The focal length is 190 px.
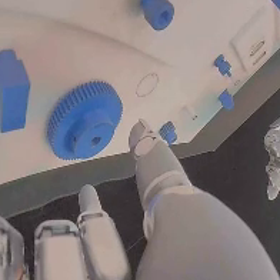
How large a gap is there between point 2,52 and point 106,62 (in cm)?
6.7

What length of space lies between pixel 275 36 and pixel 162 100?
7.48 inches

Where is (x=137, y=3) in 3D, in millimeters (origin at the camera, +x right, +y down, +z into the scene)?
(-2, -64, 107)

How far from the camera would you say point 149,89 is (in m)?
0.190

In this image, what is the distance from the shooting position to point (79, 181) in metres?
0.242

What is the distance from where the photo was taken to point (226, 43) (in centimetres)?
20.4

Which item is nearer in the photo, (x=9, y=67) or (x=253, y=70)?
(x=9, y=67)

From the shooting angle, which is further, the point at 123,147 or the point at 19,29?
the point at 123,147

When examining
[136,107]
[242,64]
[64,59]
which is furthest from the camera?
[242,64]

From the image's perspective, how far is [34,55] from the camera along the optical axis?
9.4 cm

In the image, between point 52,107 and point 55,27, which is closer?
point 55,27

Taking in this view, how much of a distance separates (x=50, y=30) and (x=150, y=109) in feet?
0.472

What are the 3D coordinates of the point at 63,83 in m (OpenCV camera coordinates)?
(-0.048, -0.031, 0.121)

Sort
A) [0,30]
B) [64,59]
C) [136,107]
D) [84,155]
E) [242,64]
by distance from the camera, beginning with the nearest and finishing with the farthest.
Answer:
[0,30] → [64,59] → [84,155] → [136,107] → [242,64]

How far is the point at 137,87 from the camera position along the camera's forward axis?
177 millimetres

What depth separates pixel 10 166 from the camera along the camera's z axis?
0.136m

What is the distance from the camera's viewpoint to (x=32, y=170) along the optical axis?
0.522 ft

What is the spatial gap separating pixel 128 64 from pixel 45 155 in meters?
0.091

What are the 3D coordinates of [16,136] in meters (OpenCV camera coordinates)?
(-0.085, -0.007, 0.121)

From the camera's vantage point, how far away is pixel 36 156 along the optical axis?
15.2 centimetres

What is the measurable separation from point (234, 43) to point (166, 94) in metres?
0.093

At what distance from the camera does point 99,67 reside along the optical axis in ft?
0.432

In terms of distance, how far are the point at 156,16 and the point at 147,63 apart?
0.070m
